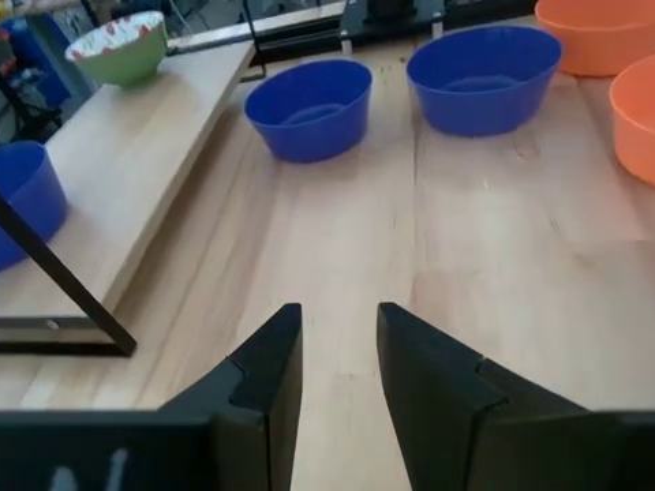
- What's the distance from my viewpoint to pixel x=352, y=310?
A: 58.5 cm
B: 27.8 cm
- B
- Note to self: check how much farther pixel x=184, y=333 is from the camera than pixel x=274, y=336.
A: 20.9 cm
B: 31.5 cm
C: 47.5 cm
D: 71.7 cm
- A
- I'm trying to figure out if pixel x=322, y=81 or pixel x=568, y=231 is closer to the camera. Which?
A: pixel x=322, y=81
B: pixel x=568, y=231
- B
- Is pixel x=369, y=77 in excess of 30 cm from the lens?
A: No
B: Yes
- B
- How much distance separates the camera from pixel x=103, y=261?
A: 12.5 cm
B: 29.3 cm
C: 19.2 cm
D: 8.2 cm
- B
